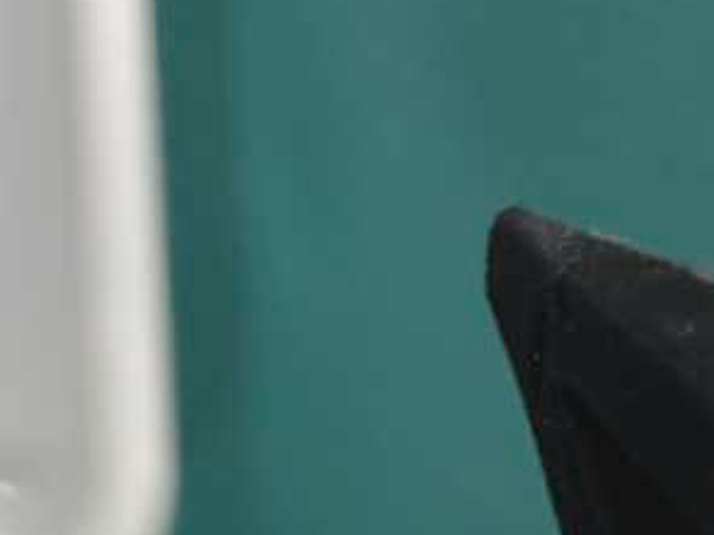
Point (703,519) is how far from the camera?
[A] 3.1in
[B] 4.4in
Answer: B
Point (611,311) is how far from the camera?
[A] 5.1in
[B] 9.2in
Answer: A
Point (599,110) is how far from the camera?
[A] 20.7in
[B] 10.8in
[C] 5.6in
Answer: B
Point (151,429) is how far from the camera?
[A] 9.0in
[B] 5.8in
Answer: A
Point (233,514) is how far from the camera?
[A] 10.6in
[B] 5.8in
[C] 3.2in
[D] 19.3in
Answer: A
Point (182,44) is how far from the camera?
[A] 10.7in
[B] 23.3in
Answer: A
